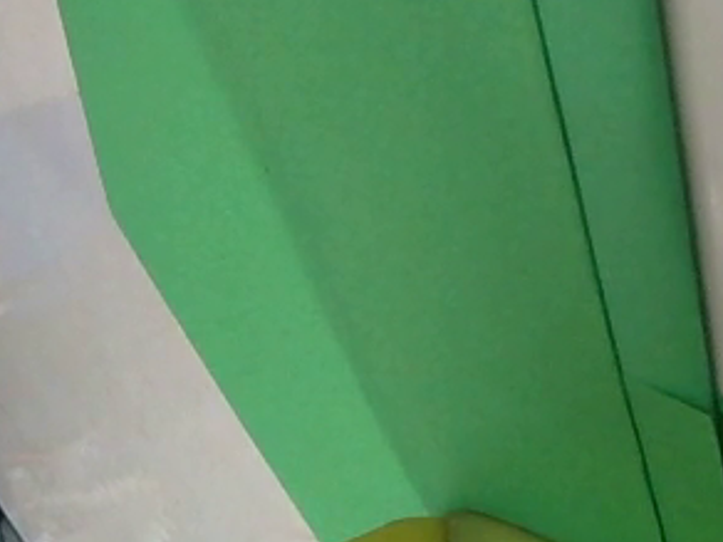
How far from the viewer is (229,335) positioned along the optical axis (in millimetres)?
121

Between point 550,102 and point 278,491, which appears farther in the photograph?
point 278,491

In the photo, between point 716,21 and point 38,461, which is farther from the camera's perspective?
point 38,461

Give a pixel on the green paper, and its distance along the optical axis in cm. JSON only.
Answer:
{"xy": [320, 73], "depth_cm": 8.5}

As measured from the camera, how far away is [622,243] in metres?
0.06

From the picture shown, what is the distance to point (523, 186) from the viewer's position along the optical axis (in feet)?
0.23

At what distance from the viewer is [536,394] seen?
0.08 meters

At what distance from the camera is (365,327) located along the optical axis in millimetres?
94

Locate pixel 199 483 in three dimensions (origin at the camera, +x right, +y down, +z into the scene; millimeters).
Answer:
(-25, 33, 154)

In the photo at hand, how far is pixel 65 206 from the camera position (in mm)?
160

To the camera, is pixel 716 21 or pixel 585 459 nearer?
pixel 716 21

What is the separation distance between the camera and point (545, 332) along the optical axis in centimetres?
7.3

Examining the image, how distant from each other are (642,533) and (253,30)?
2.19 inches

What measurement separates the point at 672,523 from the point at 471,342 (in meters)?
0.02

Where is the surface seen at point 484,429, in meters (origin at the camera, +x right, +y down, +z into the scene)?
(0.011, 0.014, 0.085)

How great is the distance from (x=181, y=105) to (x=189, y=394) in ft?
0.16

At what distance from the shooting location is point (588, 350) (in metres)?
0.07
